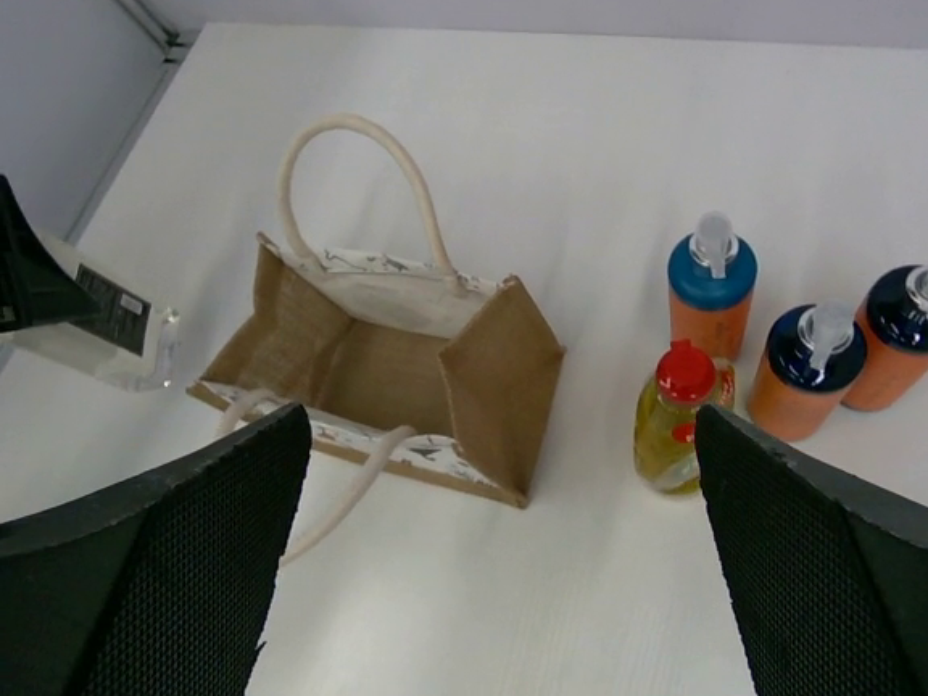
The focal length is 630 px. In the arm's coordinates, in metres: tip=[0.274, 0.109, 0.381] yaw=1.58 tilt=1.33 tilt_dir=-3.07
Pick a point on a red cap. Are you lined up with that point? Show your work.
Red cap: at (685, 371)
Where the gripper would land if it went straight down: (619, 563)
Offset right in the picture ~ 0.053 m
Offset up in the picture ~ 0.070 m
Picture right, in the arm's axes = (cos(yaw), sin(yaw)) = (cos(1.58), sin(1.58)) = (-0.009, 1.000)
Picture up, in the arm's axes = (-sin(yaw), cos(yaw)) = (-1.000, -0.009)
Move = offset right * picture right + offset up * picture up = 0.053 * (-0.009, 1.000) + 0.070 * (-1.000, -0.009) = (-0.070, 0.052) m
New position = tip + move = (0.274, 0.109) + (-0.070, 0.052) = (0.204, 0.161) m
Length of the move = sqrt((-0.070)**2 + 0.052**2) = 0.087 m
Lined up (within 0.02 m)? 0.087 >= 0.02, so no
